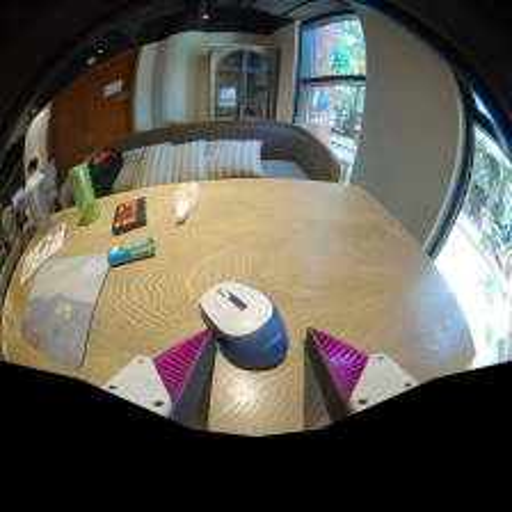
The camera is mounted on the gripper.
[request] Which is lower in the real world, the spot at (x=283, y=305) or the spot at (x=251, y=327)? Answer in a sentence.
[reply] It's the spot at (x=283, y=305).
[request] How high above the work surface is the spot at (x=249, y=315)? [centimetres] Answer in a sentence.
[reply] It's 3.8 cm up.
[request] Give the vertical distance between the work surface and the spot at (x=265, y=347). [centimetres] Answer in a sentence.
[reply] Its height is 2.8 cm.
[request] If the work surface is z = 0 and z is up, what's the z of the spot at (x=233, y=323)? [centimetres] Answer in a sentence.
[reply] It's 3.5 cm up.
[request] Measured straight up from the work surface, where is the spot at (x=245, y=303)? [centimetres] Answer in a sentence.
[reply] Its height is 3.4 cm.
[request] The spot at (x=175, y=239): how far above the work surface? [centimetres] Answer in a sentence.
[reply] Its height is 0.0 cm.
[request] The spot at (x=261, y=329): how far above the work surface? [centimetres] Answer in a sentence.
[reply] It's 3.7 cm up.
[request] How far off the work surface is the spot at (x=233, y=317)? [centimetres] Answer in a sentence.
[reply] It's 3.4 cm up.
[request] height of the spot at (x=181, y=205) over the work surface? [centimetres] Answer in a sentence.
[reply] It's 2.2 cm up.
